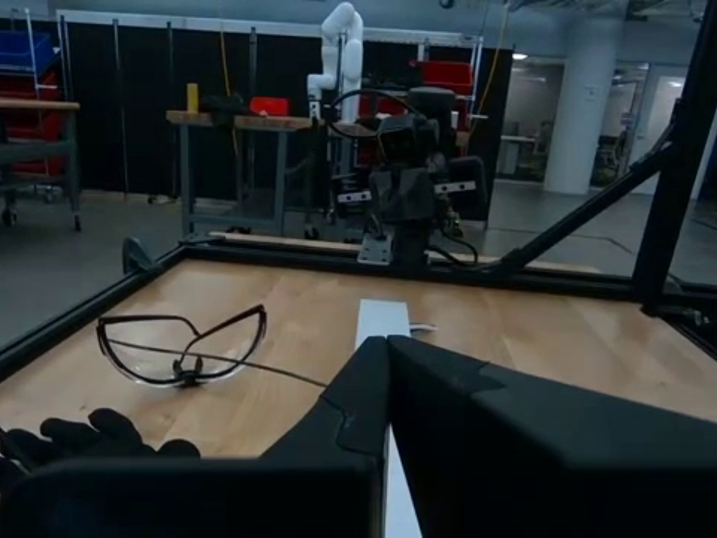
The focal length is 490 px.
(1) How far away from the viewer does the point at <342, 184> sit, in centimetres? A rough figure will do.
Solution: 62 centimetres.
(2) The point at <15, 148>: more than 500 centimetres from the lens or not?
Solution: No.
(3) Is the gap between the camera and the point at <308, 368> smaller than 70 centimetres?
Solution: Yes.
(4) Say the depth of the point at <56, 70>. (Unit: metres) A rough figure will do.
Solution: 4.23 metres.
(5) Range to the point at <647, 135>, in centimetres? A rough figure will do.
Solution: 511 centimetres.
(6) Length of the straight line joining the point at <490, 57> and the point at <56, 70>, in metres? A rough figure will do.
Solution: 3.88 metres.
